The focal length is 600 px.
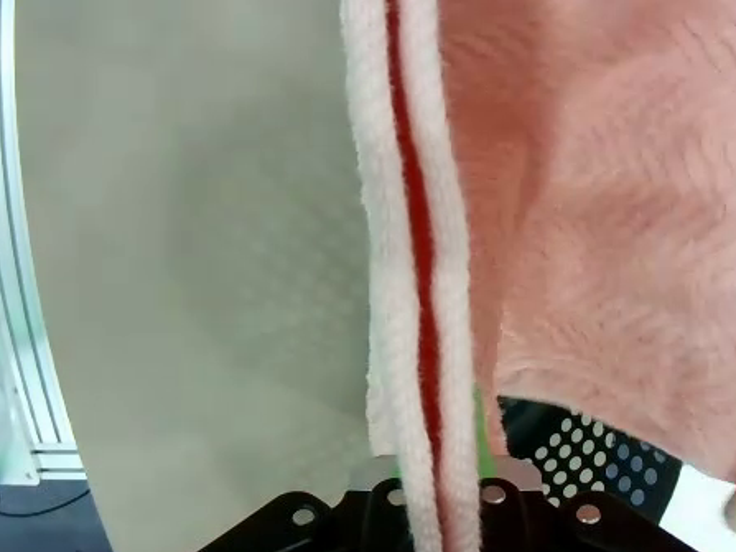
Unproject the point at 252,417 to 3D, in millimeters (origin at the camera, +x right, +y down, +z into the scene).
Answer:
(-116, 140, 575)

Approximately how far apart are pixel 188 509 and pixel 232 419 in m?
0.13

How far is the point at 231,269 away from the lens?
0.53 meters

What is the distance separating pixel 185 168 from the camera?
499 mm

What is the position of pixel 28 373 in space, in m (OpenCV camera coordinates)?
(-0.437, 0.124, 0.673)

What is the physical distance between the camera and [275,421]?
0.58 meters

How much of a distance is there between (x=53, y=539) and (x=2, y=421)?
1.33 m

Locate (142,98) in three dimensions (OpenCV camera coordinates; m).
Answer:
(-0.198, -0.152, 0.477)

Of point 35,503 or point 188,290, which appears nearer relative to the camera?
point 188,290

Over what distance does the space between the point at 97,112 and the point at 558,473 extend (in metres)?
0.55

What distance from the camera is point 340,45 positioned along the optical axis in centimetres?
49.8

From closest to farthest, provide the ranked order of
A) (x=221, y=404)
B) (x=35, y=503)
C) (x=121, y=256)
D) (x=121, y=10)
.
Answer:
1. (x=121, y=10)
2. (x=121, y=256)
3. (x=221, y=404)
4. (x=35, y=503)

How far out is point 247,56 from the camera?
1.572 ft

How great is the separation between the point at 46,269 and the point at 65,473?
1.200 feet

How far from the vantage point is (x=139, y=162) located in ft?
1.61

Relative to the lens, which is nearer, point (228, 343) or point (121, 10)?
point (121, 10)

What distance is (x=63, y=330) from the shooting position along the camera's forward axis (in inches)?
20.66

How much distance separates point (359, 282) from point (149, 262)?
0.642 ft

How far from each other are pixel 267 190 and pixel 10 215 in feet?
1.16

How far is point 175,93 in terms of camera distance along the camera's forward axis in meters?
0.48

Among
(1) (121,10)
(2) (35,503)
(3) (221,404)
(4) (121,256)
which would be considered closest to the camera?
(1) (121,10)

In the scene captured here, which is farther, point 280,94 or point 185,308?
point 185,308

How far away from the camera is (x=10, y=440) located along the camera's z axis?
26.88 inches
